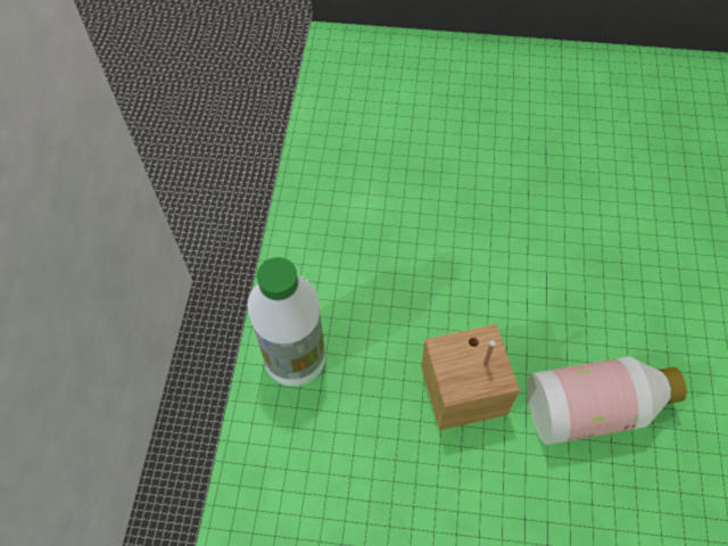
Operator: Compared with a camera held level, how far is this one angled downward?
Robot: approximately 60°
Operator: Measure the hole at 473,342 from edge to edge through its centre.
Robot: approximately 0.9 cm
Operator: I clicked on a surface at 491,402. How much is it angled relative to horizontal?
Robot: approximately 89°
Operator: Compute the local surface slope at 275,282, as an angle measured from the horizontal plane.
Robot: approximately 0°
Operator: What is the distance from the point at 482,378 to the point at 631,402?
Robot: approximately 12.0 cm
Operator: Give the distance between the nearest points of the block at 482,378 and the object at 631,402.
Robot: approximately 2.0 cm
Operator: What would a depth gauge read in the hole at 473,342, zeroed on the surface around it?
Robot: approximately 1.5 cm
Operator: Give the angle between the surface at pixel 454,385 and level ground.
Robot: approximately 0°
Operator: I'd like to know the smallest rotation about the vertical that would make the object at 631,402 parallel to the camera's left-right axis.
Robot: approximately 10°
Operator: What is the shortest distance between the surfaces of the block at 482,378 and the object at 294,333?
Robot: approximately 8.7 cm
